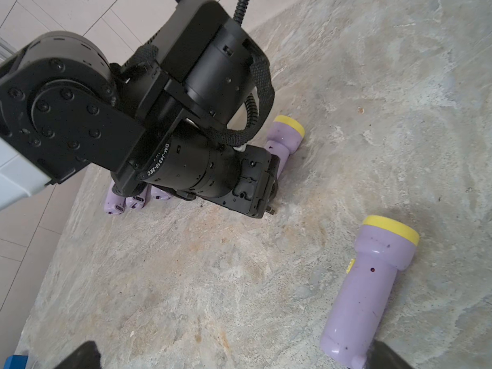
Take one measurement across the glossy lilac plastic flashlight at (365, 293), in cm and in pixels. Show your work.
Physical size ≈ 12.1 cm
Edges: (338, 361), (395, 221)
Size in pixels = √((395 - 338)² + (361 - 221)²) = 151 px
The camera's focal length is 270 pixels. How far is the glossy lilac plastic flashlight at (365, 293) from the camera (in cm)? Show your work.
Distance from the camera = focal length · physical size / size in pixels = 270 · 12.1 / 151 = 21.6 cm
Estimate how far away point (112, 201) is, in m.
0.578
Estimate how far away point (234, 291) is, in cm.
34.7
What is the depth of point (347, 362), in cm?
22.7
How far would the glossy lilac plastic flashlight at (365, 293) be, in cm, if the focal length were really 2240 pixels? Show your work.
Distance from the camera = focal length · physical size / size in pixels = 2240 · 12.1 / 151 = 179.5 cm
